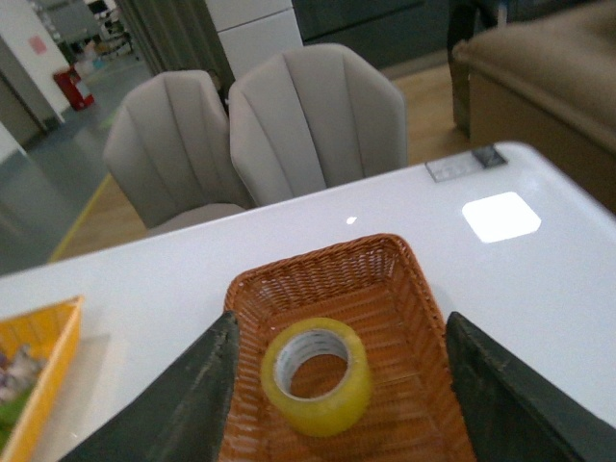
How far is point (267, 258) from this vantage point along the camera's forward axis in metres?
0.649

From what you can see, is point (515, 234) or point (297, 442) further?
point (515, 234)

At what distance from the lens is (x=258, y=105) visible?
1022 mm

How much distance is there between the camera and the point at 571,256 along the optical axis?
0.498 metres

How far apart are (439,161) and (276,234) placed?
0.341 m

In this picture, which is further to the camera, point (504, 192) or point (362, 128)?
point (362, 128)

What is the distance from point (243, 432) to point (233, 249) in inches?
14.44

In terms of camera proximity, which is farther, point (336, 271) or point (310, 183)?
point (310, 183)

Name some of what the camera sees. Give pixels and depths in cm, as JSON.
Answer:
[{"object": "tape", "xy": [318, 376], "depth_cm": 43.9}, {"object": "basket", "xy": [318, 252], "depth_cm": 51.1}]

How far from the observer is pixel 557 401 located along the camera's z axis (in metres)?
0.068

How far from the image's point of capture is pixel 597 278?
1.524 ft

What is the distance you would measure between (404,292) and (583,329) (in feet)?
0.645

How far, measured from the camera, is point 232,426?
0.375 m

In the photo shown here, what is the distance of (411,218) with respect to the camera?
630mm

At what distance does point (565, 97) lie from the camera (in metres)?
0.981

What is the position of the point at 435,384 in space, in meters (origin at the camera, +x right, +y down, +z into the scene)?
(0.126, 0.147, 0.374)

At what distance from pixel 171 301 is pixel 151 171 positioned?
868 millimetres

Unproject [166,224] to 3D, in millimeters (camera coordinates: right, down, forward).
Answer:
(-516, -38, 1392)
